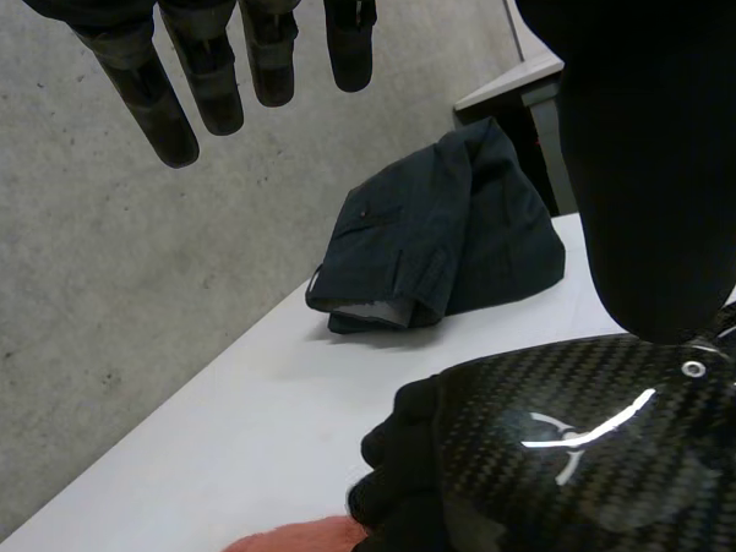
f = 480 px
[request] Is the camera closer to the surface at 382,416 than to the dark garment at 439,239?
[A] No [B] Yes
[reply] B
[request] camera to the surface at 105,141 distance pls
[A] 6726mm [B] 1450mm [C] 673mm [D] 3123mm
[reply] C
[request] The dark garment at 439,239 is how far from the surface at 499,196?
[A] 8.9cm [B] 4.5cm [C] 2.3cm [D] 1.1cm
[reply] A
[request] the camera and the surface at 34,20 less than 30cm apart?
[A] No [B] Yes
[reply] A
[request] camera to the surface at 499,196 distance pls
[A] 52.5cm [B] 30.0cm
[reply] A
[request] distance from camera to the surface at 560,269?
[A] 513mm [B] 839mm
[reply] A
